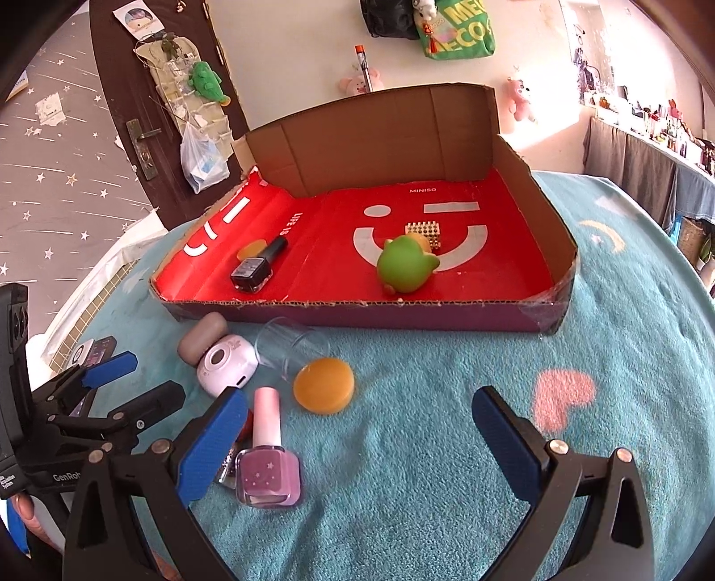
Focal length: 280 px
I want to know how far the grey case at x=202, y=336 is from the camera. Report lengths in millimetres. around 185 mm
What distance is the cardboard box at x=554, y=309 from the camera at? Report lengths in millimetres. around 127 mm
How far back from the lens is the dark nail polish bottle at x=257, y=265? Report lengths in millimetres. around 255 mm
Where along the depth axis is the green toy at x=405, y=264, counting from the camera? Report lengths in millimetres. around 192 mm
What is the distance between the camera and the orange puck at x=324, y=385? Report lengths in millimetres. around 154 mm
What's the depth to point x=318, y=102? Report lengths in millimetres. around 1065 mm
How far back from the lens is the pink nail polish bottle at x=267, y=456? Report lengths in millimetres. around 129 mm
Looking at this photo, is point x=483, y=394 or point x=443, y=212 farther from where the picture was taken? point x=443, y=212
